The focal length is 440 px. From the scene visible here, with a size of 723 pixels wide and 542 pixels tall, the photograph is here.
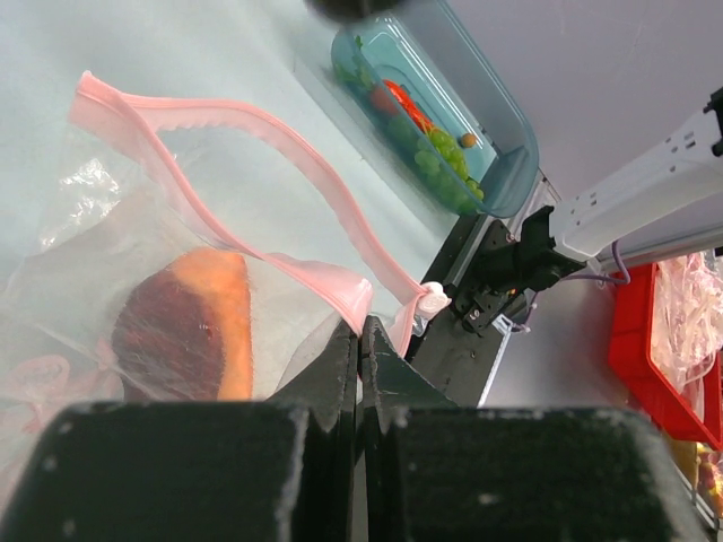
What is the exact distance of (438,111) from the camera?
0.70 m

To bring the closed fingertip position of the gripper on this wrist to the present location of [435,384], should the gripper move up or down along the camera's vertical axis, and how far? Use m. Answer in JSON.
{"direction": "down", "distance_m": 0.116}

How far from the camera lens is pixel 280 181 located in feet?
1.59

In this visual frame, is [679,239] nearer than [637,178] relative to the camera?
No

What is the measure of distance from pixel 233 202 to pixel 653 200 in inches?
16.22

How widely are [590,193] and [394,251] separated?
0.23m

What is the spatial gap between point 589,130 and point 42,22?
0.76 meters

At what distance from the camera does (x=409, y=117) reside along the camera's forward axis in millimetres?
569

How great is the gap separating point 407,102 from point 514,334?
0.37 meters

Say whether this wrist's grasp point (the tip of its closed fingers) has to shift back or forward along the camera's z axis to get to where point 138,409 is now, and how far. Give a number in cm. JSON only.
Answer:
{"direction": "back", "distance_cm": 11.5}

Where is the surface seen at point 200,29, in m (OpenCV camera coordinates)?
(-0.179, -0.265, 0.474)

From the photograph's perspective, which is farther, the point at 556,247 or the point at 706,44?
the point at 706,44

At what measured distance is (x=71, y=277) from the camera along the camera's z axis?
1.120ft

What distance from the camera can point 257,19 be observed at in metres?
0.53

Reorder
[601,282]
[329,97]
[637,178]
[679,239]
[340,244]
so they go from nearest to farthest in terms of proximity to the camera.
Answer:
1. [637,178]
2. [340,244]
3. [329,97]
4. [679,239]
5. [601,282]

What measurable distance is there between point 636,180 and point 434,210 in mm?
263

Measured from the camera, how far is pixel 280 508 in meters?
0.03

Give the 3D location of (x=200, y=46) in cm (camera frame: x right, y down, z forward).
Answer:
(-17.7, -24.4, 46.8)

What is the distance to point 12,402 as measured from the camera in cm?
30.0

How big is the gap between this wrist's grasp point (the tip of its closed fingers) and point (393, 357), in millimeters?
43

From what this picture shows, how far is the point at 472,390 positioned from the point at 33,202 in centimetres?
50.4

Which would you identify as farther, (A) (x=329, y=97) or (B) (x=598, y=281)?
(B) (x=598, y=281)

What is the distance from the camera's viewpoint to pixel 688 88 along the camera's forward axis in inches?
25.29

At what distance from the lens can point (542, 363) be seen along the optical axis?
68.7 centimetres

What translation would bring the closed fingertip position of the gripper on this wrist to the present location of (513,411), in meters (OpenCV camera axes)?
(0.013, -0.007, -0.115)

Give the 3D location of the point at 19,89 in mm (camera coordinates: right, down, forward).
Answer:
(-281, -150, 356)

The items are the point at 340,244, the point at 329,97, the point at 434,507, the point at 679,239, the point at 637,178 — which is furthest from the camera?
the point at 679,239
